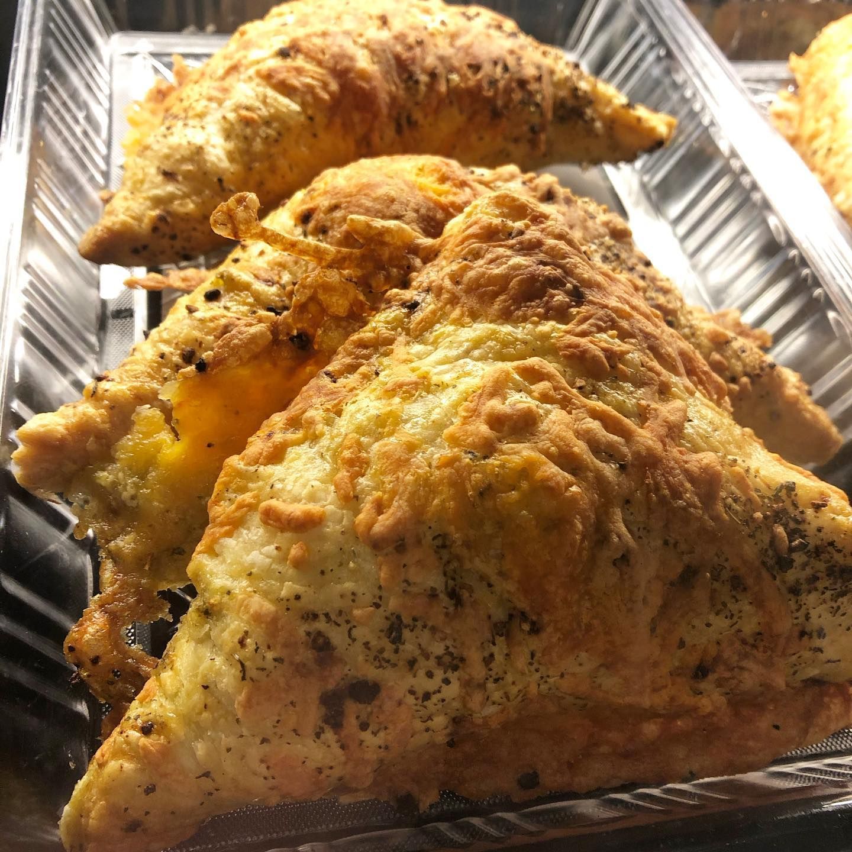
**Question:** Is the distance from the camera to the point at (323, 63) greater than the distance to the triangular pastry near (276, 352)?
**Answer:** Yes

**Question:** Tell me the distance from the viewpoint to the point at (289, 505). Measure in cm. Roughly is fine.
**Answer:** 18 cm

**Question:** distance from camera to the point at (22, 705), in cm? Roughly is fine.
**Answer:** 21 cm

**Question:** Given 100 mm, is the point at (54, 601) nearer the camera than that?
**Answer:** No

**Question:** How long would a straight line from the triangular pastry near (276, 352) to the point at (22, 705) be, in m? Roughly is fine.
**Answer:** 0.08 m

